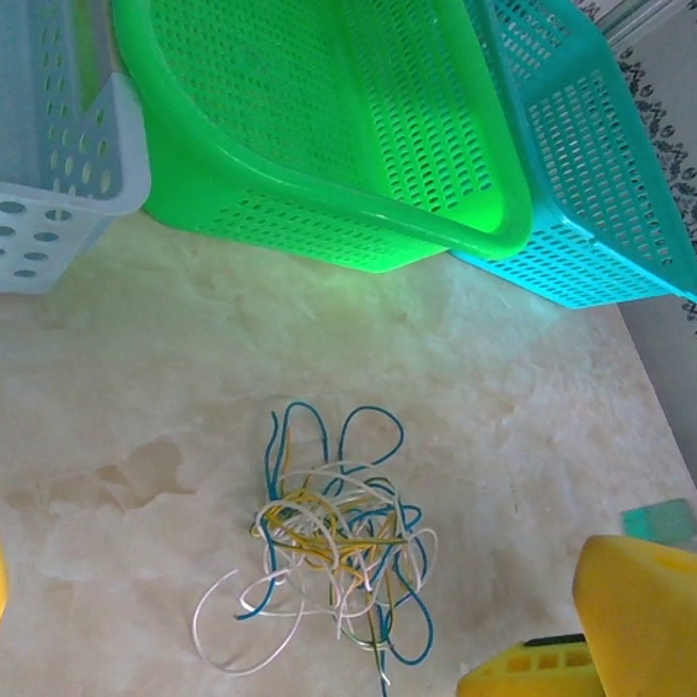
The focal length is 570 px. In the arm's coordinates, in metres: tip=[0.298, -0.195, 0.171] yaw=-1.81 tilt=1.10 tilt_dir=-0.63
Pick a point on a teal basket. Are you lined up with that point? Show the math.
Teal basket: at (609, 243)
Going straight down, the gripper lands at: (27, 617)
Error right in the image ≈ 0.301 m
Error up in the image ≈ 0.244 m
Image right, in the arm's axes = (cos(yaw), sin(yaw)) = (cos(-1.81), sin(-1.81)) = (-0.237, -0.972)
Image up, in the arm's axes = (-sin(yaw), cos(yaw)) = (0.972, -0.237)
Move = error right × image right + error up × image up = 0.301 × (-0.237, -0.972) + 0.244 × (0.972, -0.237) = (0.166, -0.350) m
Goal = tip + move = (0.298, -0.195) + (0.166, -0.350) = (0.464, -0.545) m
Distance to move = √(0.166² + (-0.350)²) = 0.387 m
Lined up (within 0.02 m)? 0.387 ≥ 0.02, so no
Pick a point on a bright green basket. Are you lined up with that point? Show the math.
Bright green basket: at (331, 131)
Going straight down, the gripper lands at: (27, 617)
Error right in the image ≈ 0.138 m
Error up in the image ≈ 0.334 m
Image right, in the arm's axes = (cos(yaw), sin(yaw)) = (cos(-1.81), sin(-1.81)) = (-0.237, -0.972)
Image up, in the arm's axes = (-sin(yaw), cos(yaw)) = (0.972, -0.237)
Move = error right × image right + error up × image up = 0.138 × (-0.237, -0.972) + 0.334 × (0.972, -0.237) = (0.292, -0.213) m
Goal = tip + move = (0.298, -0.195) + (0.292, -0.213) = (0.590, -0.408) m
Distance to move = √(0.292² + (-0.213)²) = 0.361 m
Lined up (within 0.02 m)? 0.361 ≥ 0.02, so no
